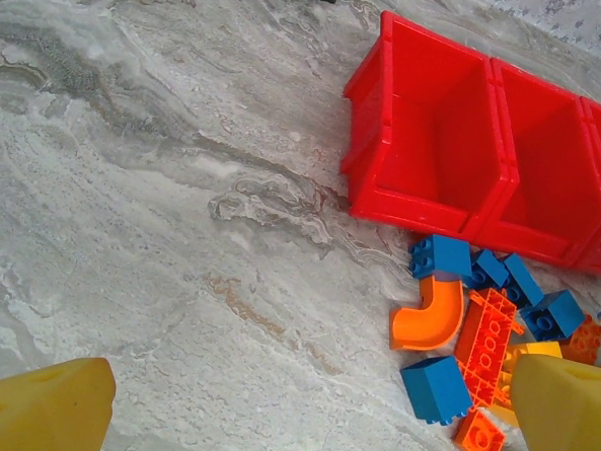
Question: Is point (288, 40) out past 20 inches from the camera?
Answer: no

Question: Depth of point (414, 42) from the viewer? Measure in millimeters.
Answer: 363 millimeters

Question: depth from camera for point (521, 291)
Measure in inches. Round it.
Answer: 14 inches

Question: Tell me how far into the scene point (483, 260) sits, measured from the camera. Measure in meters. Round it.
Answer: 0.35 meters

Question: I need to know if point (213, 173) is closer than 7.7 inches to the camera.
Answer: no

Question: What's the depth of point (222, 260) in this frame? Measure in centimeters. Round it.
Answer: 30 centimeters

